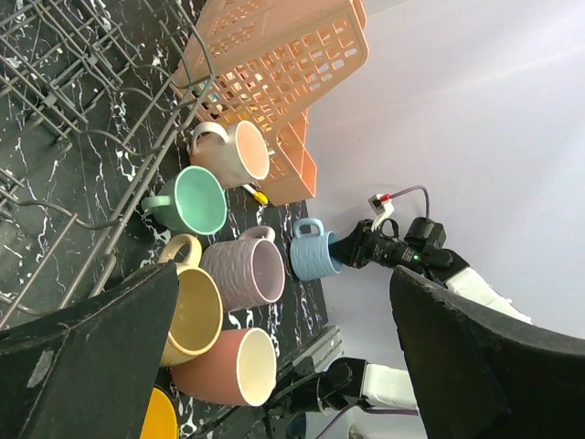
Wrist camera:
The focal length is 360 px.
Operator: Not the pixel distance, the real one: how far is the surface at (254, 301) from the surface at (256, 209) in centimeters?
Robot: Straight-line distance, the surface at (254, 301) to the surface at (256, 209): 23.5 centimeters.
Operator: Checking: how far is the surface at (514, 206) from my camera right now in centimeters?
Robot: From the lens, the surface at (514, 206) is about 72.6 centimeters away.
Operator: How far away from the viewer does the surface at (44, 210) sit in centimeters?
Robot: Along the camera's viewing axis, the surface at (44, 210) is 32.5 centimeters out.
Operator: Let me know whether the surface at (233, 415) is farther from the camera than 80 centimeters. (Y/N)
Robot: N.
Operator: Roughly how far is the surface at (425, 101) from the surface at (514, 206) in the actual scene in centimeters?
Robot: Going straight from the surface at (425, 101) to the surface at (514, 206) covers 29.8 centimeters.
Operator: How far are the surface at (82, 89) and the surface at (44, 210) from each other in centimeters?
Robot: The surface at (44, 210) lies at a distance from the surface at (82, 89) of about 14.5 centimeters.
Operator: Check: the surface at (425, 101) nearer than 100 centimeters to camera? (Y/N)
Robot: Y.
